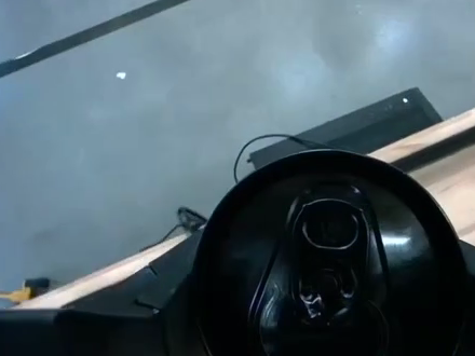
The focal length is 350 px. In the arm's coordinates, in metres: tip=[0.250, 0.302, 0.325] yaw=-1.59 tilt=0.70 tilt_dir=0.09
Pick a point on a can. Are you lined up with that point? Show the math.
Can: at (330, 265)
Going straight down, the gripper lands at: (316, 238)
Gap right in the picture: about 0.003 m
Gap up in the picture: about -0.012 m
Picture right, in the arm's axes = (cos(yaw), sin(yaw)) = (cos(-1.59), sin(-1.59)) = (-0.019, -1.000)
Picture up, in the arm's axes = (-sin(yaw), cos(yaw)) = (1.000, -0.019)
Move = gap right * picture right + gap up * picture up = 0.003 * (-0.019, -1.000) + (-0.012) * (1.000, -0.019) = (-0.012, -0.003) m
Target = tip + move = (0.250, 0.302) + (-0.012, -0.003) = (0.238, 0.299) m
Length of the move = sqrt((-0.012)^2 + (-0.003)^2) = 0.012 m
Lined up (within 0.02 m)? 0.012 < 0.02, so yes
